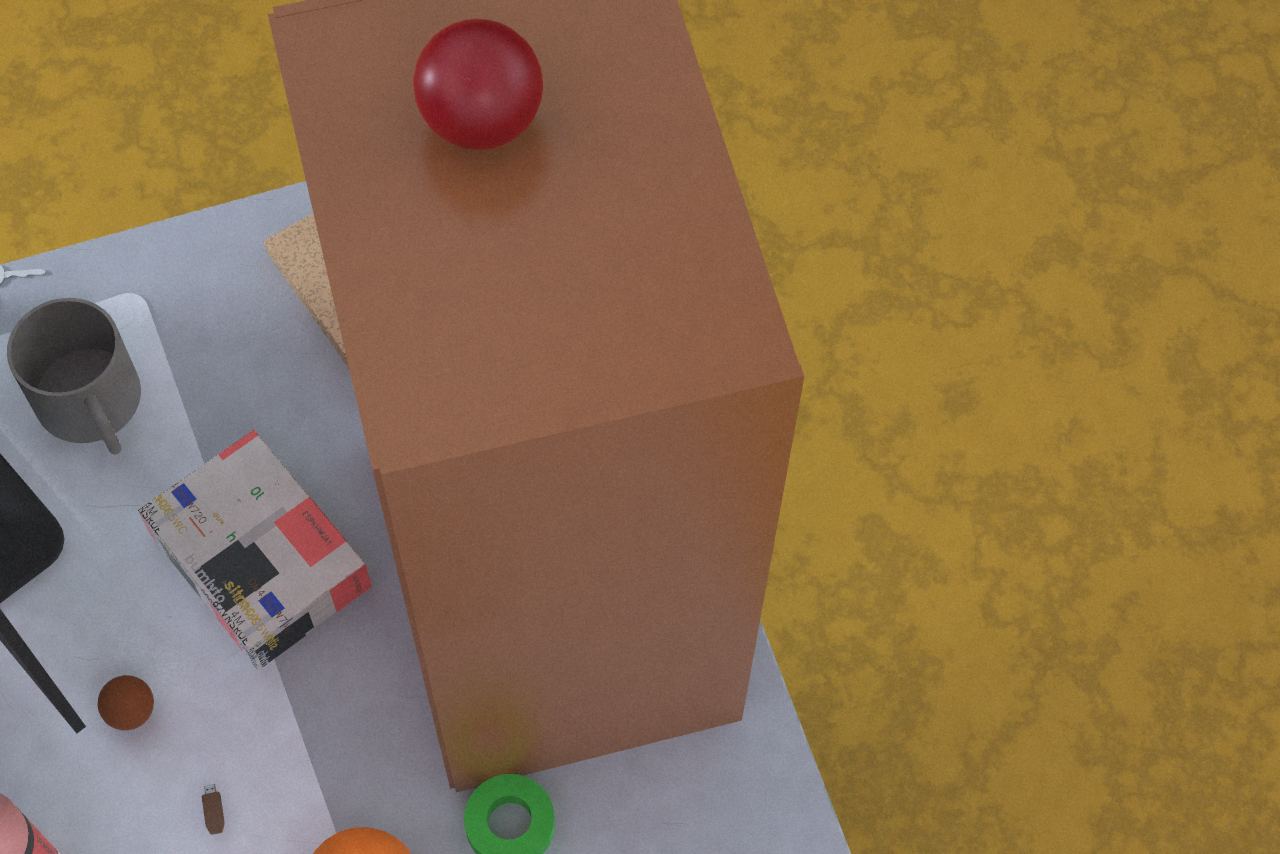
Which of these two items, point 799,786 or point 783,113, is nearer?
point 799,786

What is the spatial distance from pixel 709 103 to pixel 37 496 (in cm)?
74.0

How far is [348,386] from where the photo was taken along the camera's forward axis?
1660 mm

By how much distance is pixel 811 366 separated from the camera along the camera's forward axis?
7.825 ft

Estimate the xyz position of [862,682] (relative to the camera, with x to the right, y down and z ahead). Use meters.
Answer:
(0.236, 0.271, 2.221)

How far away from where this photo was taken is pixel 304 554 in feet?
5.063

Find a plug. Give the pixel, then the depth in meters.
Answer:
(213, 810), 1.499 meters

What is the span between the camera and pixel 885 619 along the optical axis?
7.389ft

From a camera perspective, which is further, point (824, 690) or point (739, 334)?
point (824, 690)

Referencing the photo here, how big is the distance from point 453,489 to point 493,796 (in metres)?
0.498

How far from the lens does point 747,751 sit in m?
1.533

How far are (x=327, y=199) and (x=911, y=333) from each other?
140.0 cm

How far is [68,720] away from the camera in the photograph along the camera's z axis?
1.430 meters

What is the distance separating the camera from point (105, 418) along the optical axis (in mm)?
1567

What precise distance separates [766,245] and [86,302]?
1.038m

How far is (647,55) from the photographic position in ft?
3.710

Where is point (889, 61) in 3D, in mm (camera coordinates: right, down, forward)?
(306, -449, 2571)
